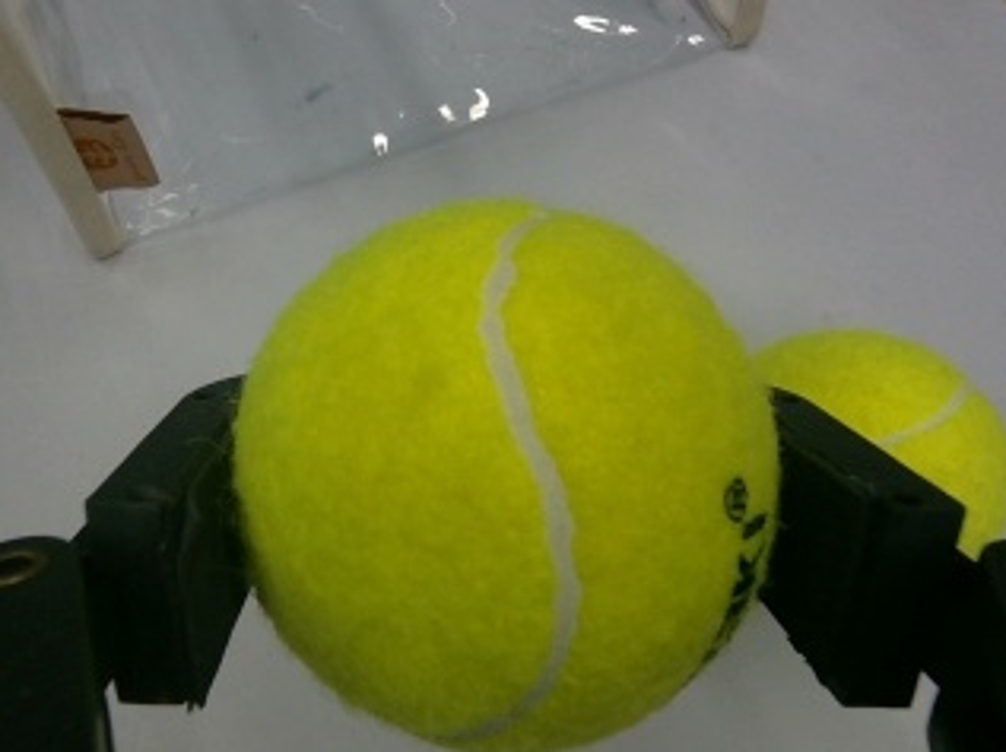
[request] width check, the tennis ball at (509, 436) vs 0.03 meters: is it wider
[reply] yes
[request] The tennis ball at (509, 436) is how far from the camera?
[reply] 0.062 meters
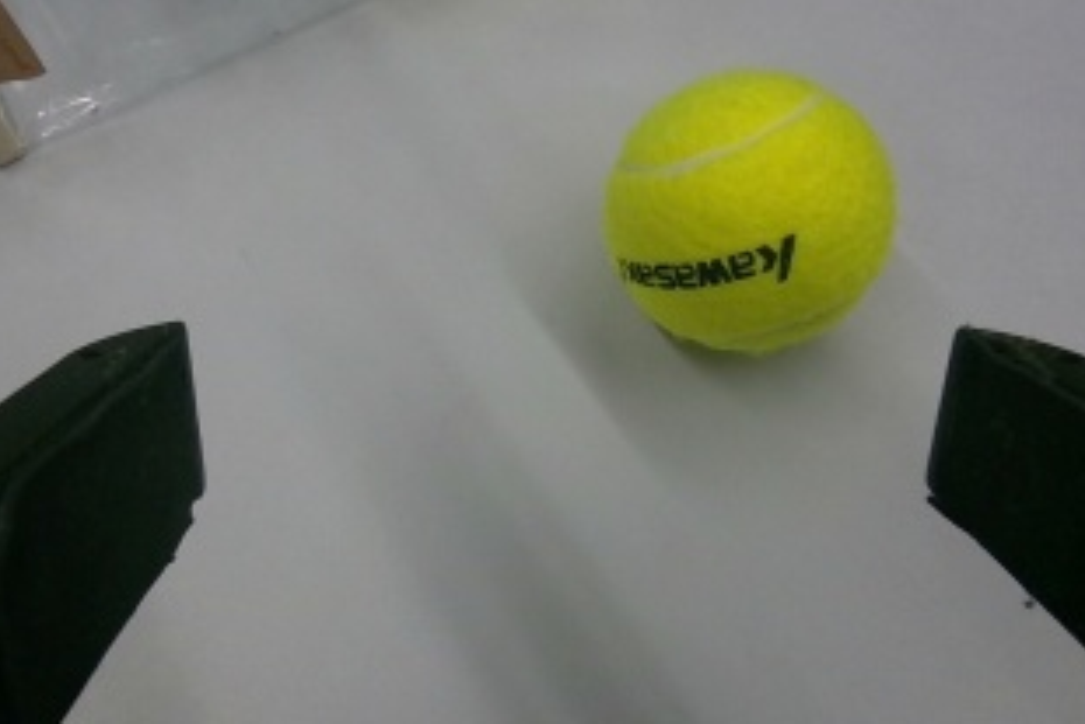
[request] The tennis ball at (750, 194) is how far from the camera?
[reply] 0.153 meters
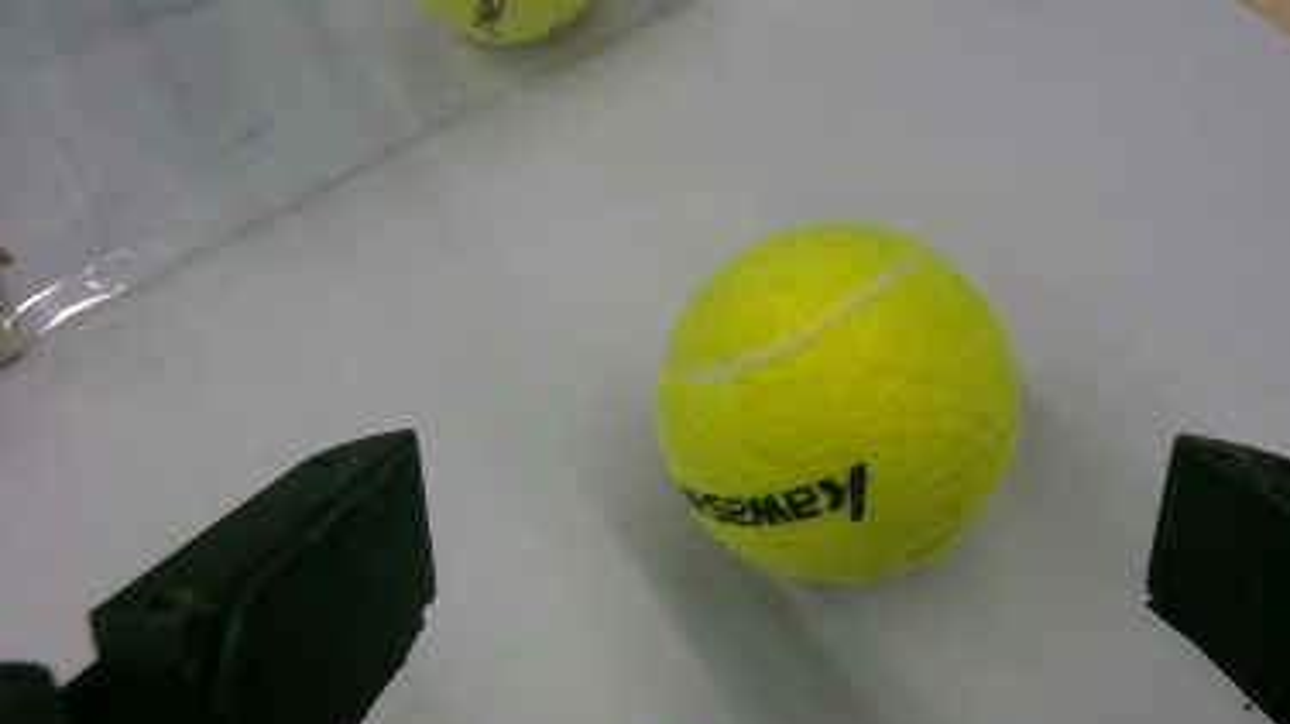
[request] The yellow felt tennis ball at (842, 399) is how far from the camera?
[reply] 0.111 meters
